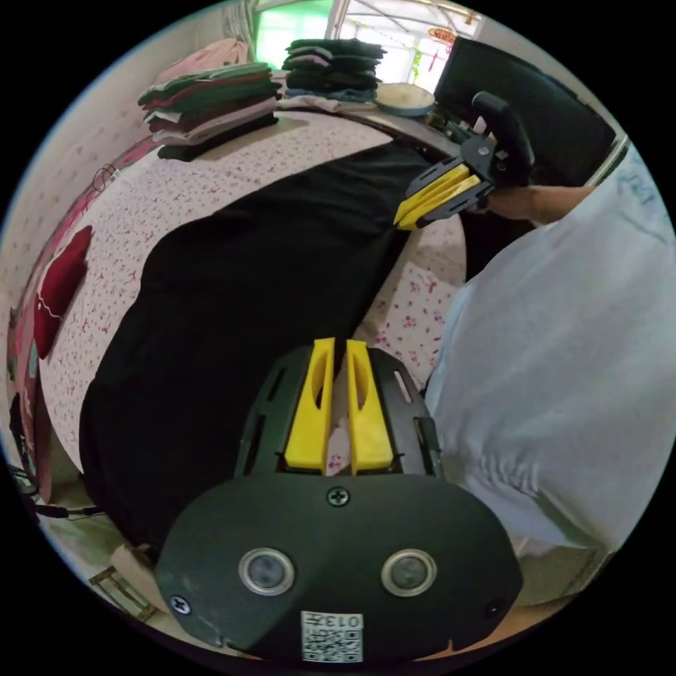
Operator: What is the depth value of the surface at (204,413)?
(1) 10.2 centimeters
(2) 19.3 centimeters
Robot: 2
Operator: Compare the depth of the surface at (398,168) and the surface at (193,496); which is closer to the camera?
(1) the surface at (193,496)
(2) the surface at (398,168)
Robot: 1
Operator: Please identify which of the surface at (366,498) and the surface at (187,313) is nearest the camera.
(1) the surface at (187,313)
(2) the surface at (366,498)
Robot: 2
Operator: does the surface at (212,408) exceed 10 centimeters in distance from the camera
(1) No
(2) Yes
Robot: 2
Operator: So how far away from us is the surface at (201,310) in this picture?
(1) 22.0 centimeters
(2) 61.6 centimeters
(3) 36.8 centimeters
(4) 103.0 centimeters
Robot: 1
